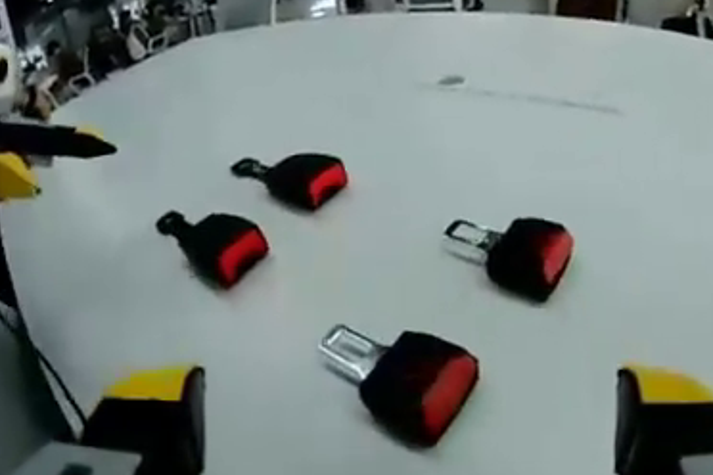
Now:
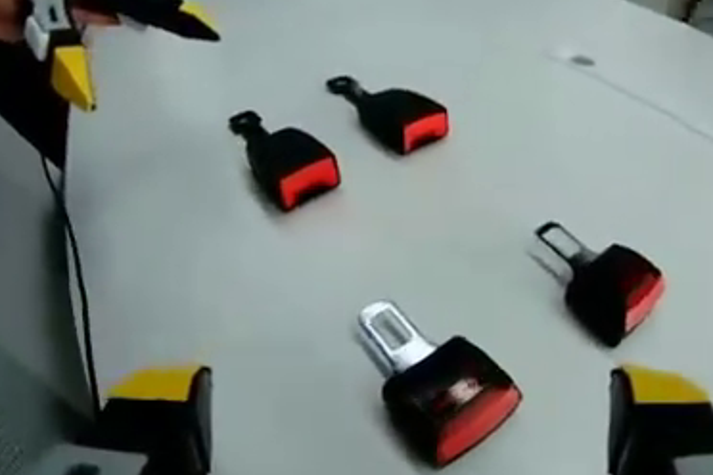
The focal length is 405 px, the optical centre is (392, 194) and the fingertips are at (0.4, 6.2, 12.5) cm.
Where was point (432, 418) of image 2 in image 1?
[410, 404]
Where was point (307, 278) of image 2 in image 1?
[265, 332]
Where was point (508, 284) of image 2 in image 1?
[436, 281]
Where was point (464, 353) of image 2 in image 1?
[417, 342]
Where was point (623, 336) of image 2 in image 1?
[550, 289]
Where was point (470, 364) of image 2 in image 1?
[426, 350]
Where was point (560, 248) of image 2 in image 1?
[470, 239]
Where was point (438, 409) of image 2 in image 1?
[413, 395]
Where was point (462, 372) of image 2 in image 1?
[422, 358]
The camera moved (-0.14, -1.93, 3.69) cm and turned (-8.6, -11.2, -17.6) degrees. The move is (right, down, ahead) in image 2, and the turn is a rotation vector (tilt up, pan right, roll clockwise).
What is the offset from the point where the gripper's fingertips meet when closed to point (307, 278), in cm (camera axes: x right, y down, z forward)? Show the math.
Same point in image 1: (265, 332)
Lens distortion: too large to triangulate
Estimated depth ≈ 23.7 cm
Right of the camera ≈ -5.1 cm
Down from the camera ≈ 5.1 cm
Offset = (right, down, depth) − fingertips = (-5.1, 5.1, 23.7) − (0.4, 6.2, 12.5) = (-5.5, -1.1, 11.2) cm
Between the fingers? no
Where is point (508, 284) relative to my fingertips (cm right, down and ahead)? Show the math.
Same point in image 1: (436, 281)
Lens distortion: small
Corrected for the turn = (436, 281) rotated by (8.6, 11.2, 17.6) degrees = (496, 243)
Disparity in y = 243 − 284 = -41 px
Pixels from centre = 243 − 194 = 49 px
Depth = (focal length × move down − pixels from centre × move ahead) ÷ disparity = (405 × (-1.93) − 49 × 3.69) ÷ (-41) = (-781.65 − 180.81) ÷ (-41) = -962.46 ÷ (-41) = 23.5 cm
Right of the camera ≈ 7.1 cm
Down from the camera ≈ 5.5 cm
Offset = (right, down, depth) − fingertips = (7.1, 5.5, 23.5) − (0.4, 6.2, 12.5) = (6.7, -0.7, 11.0) cm
Between the fingers? no
